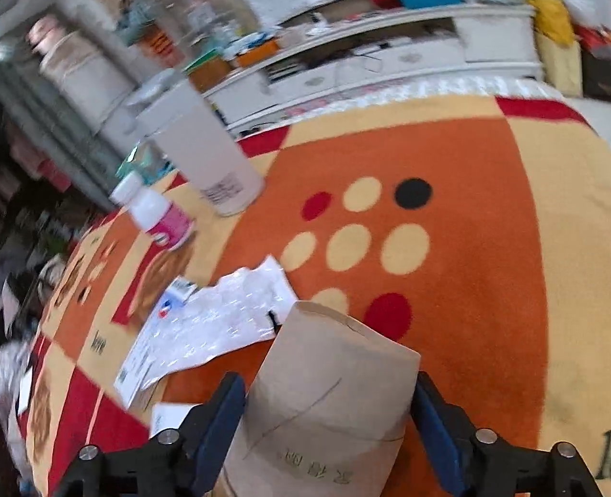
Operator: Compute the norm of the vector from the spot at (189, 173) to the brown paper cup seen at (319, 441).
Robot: 0.278 m
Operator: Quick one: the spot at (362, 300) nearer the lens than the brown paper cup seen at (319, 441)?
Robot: no
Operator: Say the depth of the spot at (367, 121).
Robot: 0.313 m
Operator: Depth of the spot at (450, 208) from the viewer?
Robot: 0.187 m
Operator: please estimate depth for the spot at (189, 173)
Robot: 0.286 m
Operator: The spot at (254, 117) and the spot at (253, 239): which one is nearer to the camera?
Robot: the spot at (253, 239)
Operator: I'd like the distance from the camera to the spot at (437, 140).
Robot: 0.240 m
